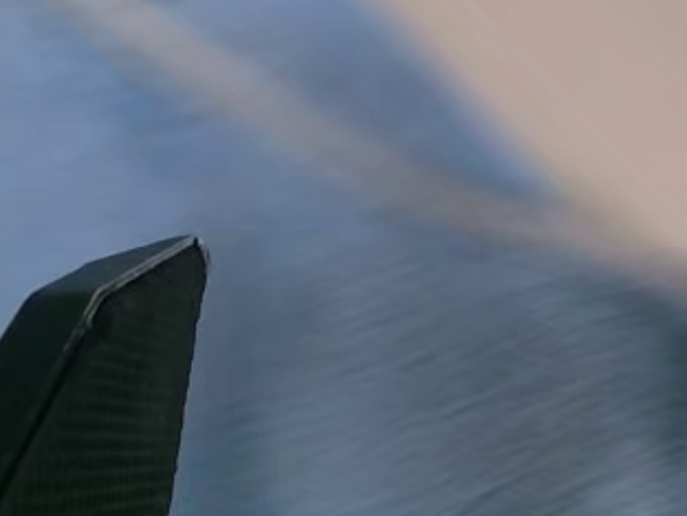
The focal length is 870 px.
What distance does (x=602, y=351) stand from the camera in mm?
158

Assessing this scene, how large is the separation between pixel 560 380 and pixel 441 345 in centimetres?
2.2

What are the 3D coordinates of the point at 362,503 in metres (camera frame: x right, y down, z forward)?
(0.003, 0.037, 0.135)

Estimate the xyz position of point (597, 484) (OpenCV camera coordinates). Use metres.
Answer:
(0.042, 0.038, 0.144)

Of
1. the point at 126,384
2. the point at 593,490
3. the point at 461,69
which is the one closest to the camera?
the point at 126,384

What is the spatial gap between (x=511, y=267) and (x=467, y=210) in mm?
15

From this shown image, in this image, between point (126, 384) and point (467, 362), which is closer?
point (126, 384)

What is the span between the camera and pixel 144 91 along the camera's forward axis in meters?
0.167

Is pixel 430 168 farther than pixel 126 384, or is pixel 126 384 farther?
pixel 430 168

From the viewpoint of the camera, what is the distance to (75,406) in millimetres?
70

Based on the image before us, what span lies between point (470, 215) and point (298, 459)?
62 mm

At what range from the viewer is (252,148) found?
0.546 ft

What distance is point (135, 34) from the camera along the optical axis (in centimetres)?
17.4

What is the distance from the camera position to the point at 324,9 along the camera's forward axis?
0.638ft

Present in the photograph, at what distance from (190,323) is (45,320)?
0.026 m

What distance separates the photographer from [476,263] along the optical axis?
16.4cm

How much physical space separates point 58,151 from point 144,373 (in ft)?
0.274

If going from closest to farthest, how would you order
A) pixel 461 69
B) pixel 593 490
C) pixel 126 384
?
pixel 126 384
pixel 593 490
pixel 461 69

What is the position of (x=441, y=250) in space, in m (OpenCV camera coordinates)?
(0.019, -0.002, 0.164)

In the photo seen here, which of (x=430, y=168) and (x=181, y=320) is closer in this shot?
(x=181, y=320)

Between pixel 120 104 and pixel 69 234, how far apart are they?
1.16 inches

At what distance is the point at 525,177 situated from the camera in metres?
0.183

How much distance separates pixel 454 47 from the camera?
20.0 centimetres
